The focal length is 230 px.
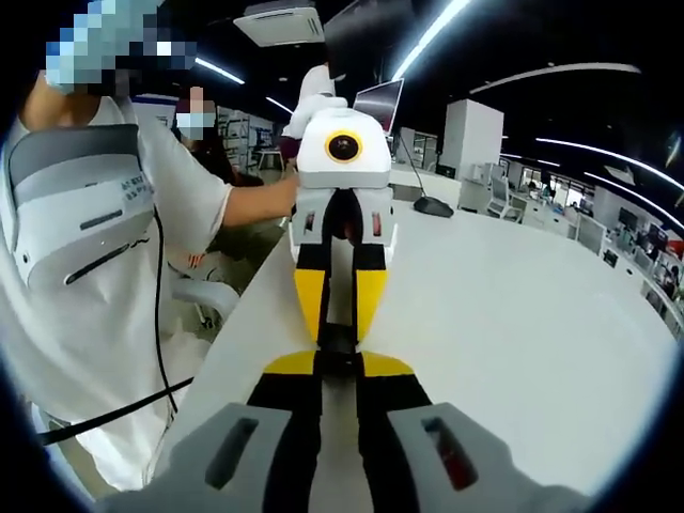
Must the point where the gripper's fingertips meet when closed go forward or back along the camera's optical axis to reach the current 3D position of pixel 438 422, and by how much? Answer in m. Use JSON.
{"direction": "back", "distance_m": 0.079}

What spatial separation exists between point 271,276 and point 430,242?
0.251m

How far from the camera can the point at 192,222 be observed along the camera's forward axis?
306 mm

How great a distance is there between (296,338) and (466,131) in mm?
5186

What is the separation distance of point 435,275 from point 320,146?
189mm

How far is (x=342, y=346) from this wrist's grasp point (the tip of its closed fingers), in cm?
1.0

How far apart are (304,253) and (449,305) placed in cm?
14.5

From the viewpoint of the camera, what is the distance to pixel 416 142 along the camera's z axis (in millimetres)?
5000

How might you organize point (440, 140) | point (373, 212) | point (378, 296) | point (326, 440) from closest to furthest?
point (326, 440)
point (378, 296)
point (373, 212)
point (440, 140)

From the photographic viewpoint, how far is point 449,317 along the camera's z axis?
7.07 inches

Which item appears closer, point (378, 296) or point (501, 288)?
point (378, 296)

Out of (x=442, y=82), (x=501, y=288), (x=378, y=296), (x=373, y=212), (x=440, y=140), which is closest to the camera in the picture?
(x=378, y=296)

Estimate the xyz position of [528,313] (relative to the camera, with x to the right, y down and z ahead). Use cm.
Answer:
(21.4, 6.7, 18.3)

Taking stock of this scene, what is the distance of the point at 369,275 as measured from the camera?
0.152 m

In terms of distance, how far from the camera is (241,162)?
5.208m

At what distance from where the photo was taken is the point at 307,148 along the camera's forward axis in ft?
0.537

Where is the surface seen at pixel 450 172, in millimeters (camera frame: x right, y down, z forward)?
(2493, -1856, 4423)

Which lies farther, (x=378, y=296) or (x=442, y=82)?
(x=442, y=82)

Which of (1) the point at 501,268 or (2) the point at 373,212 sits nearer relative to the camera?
(2) the point at 373,212

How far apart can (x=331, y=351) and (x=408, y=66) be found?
174.49 inches

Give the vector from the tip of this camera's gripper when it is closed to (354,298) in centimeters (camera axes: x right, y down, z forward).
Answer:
(-0.2, -2.6, 2.3)

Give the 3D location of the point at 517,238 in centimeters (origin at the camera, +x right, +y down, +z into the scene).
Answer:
(46.3, -4.1, 45.3)

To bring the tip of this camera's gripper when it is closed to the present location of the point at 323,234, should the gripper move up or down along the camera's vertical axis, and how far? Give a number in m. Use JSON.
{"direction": "up", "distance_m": 0.071}

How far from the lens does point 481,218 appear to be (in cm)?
58.5

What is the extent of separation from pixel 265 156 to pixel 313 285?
19.564ft

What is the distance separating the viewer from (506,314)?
0.601 ft

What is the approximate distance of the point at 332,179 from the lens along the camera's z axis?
18.0cm
